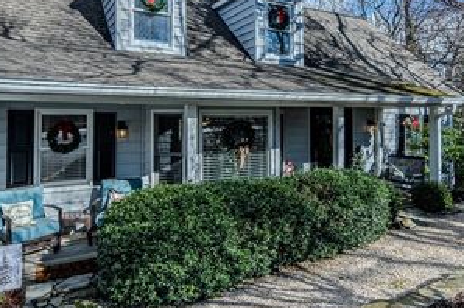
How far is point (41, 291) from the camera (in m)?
5.105
